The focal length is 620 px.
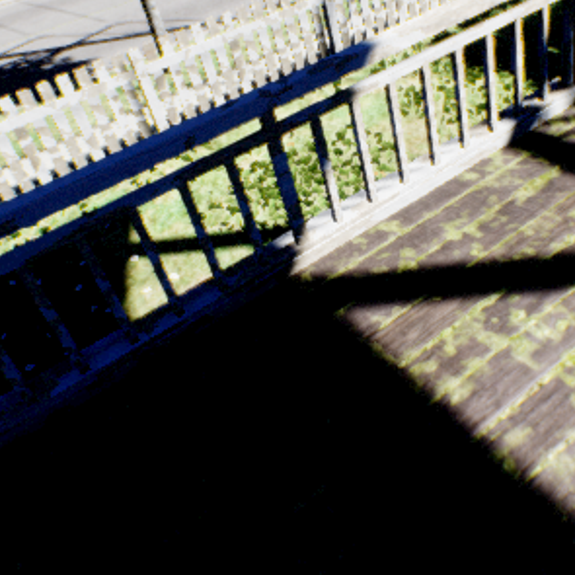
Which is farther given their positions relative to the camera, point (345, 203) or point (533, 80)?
point (533, 80)

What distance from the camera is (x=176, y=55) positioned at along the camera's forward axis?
22.2ft

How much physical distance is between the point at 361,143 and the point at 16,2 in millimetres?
16344

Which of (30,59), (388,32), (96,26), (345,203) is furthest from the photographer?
(96,26)

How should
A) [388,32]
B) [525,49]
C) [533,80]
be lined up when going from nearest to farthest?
[388,32], [533,80], [525,49]

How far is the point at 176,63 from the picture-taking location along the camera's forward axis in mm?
6796

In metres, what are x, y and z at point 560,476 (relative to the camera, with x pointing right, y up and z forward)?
(1.02, -0.69, 2.36)

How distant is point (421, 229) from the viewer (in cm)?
362

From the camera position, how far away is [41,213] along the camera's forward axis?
8.91ft

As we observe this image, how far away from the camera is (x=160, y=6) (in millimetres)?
12759

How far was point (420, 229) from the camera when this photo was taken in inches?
143

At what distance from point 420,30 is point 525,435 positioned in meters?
2.15

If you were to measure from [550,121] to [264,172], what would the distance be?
3.14 m

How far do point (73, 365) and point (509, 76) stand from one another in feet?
19.1

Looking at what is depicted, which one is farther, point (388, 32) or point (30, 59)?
point (30, 59)

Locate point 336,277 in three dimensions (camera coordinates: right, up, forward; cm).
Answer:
(28, 7, 350)

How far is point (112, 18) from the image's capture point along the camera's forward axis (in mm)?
12844

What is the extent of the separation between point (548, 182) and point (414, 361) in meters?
1.59

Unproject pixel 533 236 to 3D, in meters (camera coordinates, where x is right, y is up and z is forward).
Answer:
(1.37, 0.29, 3.33)

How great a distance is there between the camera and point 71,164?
7549 mm

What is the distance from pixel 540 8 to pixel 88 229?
10.0 ft

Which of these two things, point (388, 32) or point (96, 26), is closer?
point (388, 32)

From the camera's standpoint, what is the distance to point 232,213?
603cm
